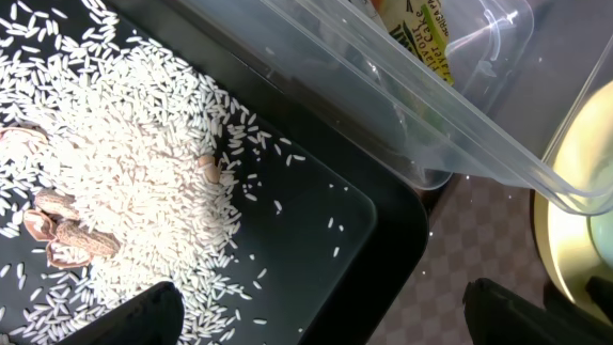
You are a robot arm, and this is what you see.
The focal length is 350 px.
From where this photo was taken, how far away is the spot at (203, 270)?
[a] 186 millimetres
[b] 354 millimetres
a
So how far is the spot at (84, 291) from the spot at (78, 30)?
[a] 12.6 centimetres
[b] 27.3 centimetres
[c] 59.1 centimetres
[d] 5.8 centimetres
a
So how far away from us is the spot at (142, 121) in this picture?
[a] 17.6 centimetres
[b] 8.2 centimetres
a
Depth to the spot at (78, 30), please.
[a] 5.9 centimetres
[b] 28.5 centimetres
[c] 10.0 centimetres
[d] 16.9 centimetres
d
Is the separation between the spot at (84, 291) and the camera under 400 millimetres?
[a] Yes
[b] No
a
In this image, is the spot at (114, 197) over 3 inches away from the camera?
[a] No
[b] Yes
b
